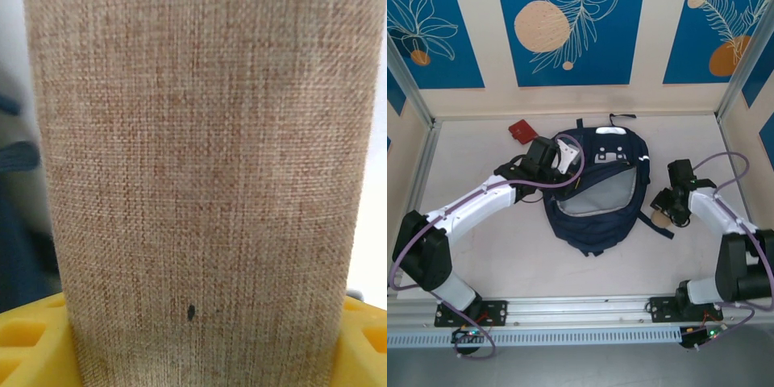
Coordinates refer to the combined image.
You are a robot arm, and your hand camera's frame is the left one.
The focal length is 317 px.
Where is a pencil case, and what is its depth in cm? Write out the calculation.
Pixel: (200, 161)
Opposite edges: (49, 193), (360, 193)
Span in the image = 360 - 49 = 311 px
Actual span ≈ 6.1 cm
Depth = focal length · actual span / span in the image = 317 · 6.1 / 311 = 6.2 cm
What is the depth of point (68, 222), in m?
0.064
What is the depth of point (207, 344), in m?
0.066
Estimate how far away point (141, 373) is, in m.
0.069
